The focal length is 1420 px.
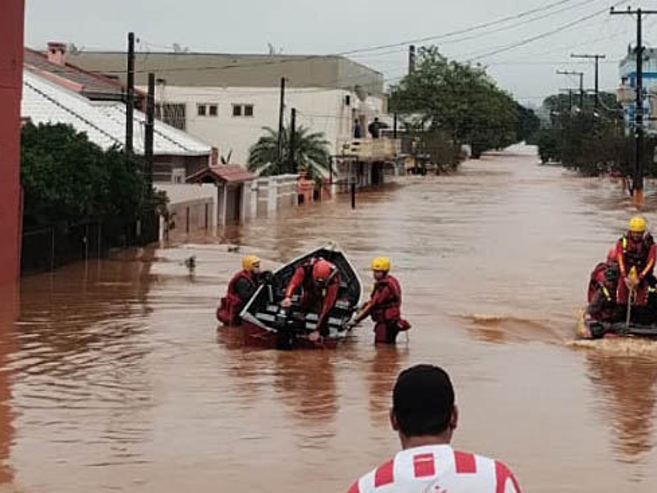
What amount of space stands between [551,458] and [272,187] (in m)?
48.6

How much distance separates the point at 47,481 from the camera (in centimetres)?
1278

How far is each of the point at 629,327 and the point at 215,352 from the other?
247 inches

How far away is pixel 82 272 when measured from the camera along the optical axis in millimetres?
33200

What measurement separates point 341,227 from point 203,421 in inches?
1394

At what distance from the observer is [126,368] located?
63.2ft

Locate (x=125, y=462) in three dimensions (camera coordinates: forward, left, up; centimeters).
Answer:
(1348, 186, -200)

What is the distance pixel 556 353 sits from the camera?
2077 centimetres

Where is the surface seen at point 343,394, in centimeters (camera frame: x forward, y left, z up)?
(1734, -19, -179)

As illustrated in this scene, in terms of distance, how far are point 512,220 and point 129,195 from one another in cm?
2074

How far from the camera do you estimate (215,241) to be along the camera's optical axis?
1745 inches

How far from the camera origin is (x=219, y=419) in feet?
51.4

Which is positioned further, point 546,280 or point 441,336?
point 546,280

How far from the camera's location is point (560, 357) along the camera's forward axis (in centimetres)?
2034

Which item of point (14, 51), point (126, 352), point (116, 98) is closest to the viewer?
point (126, 352)

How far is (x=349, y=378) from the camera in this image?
18.5 metres

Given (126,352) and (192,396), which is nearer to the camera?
(192,396)

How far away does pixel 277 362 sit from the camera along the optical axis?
19839mm

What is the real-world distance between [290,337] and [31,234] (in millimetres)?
12382

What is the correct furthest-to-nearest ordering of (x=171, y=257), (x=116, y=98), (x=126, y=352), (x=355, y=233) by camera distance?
(x=116, y=98)
(x=355, y=233)
(x=171, y=257)
(x=126, y=352)

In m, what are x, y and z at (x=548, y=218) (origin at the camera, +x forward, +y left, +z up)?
(56.93, -8.89, 1.13)

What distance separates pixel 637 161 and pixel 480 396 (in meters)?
58.4

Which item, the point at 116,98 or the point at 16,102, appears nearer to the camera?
the point at 16,102
